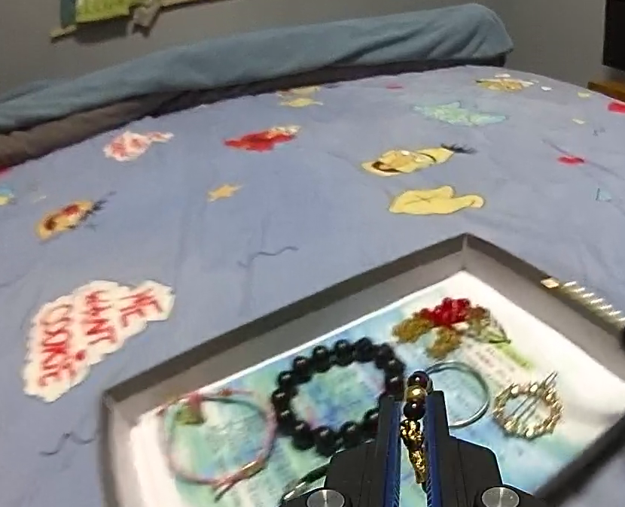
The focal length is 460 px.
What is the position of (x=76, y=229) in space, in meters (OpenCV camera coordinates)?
(-0.324, -0.038, 0.573)

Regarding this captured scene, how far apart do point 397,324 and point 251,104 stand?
829mm

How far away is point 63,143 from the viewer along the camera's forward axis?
38.24 inches

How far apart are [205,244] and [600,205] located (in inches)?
16.59

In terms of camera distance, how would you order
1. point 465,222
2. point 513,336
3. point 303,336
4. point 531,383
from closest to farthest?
point 531,383, point 513,336, point 303,336, point 465,222

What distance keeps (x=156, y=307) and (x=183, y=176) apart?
0.33 meters

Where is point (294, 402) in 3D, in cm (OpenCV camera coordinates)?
(-1.3, 9.1, 27.7)

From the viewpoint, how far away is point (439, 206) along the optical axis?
46.6cm

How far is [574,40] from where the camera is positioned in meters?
1.69

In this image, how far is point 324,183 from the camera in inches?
22.12

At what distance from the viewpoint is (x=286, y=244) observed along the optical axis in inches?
17.53

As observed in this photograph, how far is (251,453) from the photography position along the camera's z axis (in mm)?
248

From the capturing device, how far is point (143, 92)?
3.381ft

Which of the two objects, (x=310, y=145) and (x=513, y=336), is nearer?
(x=513, y=336)

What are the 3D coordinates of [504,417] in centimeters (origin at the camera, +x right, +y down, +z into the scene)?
(10.6, 9.3, 23.3)

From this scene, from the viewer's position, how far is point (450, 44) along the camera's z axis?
45.13 inches

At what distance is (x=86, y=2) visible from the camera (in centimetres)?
173.9

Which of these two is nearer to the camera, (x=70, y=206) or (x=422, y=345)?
(x=422, y=345)

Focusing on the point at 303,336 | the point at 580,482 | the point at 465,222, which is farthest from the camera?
the point at 465,222

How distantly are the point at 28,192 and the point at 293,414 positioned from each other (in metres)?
0.74

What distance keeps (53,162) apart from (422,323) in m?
0.89

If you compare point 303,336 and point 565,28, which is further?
point 565,28

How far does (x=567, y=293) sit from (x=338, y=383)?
160 millimetres
